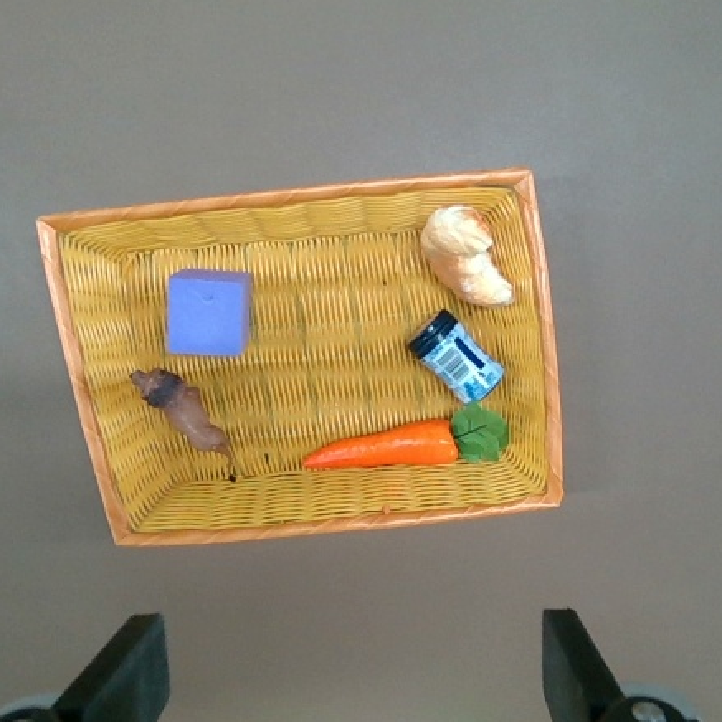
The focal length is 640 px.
Across and up/down, how far is the yellow tray seen at column 83, row 387 from where the TCP is pointing?
[a] 24.1 centimetres to the right, 1.9 centimetres up
[b] 24.1 centimetres to the left, 1.9 centimetres up
b
Is the gripper going to be short of the yellow tray seen at column 83, row 387 even after moving 80 centimetres in the direction it points?
[a] Yes
[b] No
b
